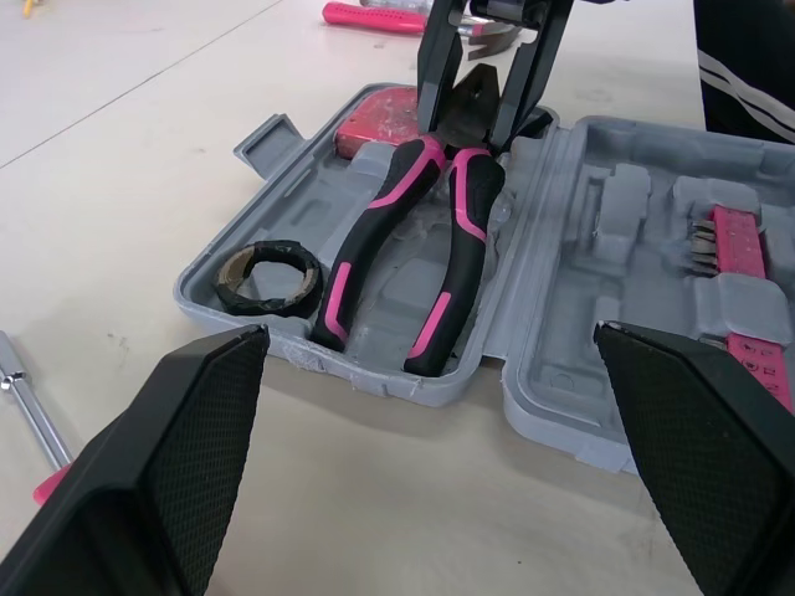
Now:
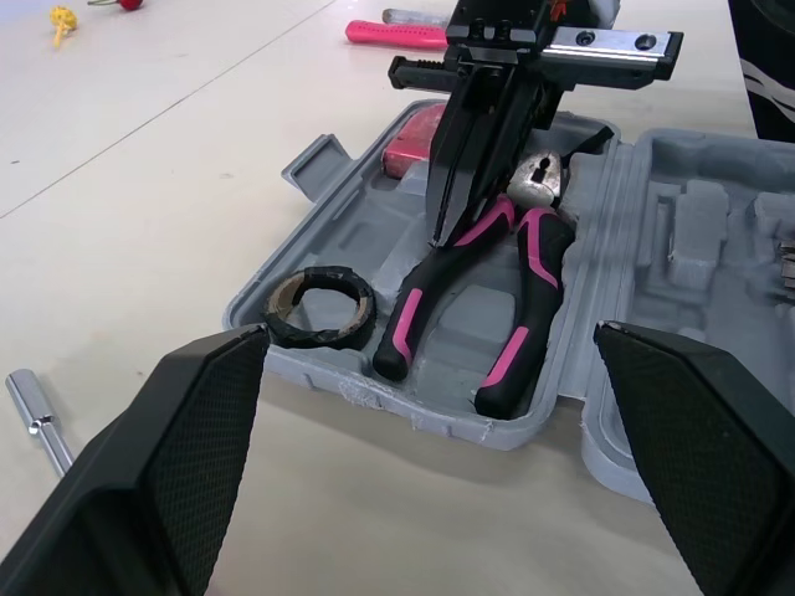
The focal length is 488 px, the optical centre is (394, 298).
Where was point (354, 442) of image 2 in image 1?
[296, 400]
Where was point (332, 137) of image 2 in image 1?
[284, 117]
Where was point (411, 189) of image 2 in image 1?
[362, 168]
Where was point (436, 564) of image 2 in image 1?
[367, 504]
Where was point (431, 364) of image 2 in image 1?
[373, 332]
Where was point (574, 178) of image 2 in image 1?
[514, 160]
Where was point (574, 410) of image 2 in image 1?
[495, 368]
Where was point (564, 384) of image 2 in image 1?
[489, 345]
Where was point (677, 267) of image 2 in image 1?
[600, 242]
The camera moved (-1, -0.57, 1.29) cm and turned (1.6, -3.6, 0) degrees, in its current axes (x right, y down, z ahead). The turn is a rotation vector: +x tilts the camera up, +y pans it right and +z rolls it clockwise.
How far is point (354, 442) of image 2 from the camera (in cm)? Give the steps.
Match in image 1: (296, 400)
Lens distortion: small
Without the rotation = (296, 400) rotated by (-1.6, 3.6, 0) degrees = (327, 413)
Parallax in y = 413 - 442 = -29 px
Pixels from centre = 413 - 298 = 115 px
Depth = (focal length * move down - pixels from centre * move ahead) / parallax = (488 * (-0.57) - 115 * 1.29) / (-29) = (-278.16 - 148.35) / (-29) = -426.51 / (-29) = 14.7 cm
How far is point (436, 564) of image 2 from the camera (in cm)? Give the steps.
Match in image 1: (367, 504)
Lens distortion: small
Without the rotation = (367, 504) rotated by (-1.6, 3.6, 0) degrees = (398, 520)
Parallax in y = 520 - 564 = -44 px
Pixels from centre = 520 - 298 = 222 px
Depth = (focal length * move down - pixels from centre * move ahead) / parallax = (488 * (-0.57) - 222 * 1.29) / (-44) = (-278.16 - 286.38) / (-44) = -564.54 / (-44) = 12.8 cm
